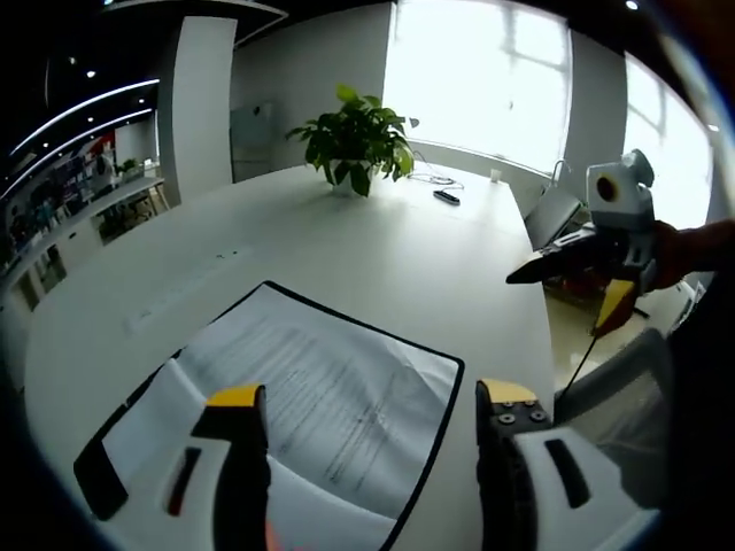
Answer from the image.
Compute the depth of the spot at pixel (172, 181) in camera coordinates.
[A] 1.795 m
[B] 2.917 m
[A] 1.795 m
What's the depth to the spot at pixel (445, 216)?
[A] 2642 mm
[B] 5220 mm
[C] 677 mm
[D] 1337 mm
[C] 677 mm
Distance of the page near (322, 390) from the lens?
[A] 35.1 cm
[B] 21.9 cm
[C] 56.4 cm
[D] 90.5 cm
[B] 21.9 cm
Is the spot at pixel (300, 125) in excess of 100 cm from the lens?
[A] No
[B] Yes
[B] Yes
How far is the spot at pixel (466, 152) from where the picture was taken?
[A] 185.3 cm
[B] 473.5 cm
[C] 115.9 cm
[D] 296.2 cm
[A] 185.3 cm
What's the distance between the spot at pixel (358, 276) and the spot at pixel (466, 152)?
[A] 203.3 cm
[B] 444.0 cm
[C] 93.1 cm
[A] 203.3 cm
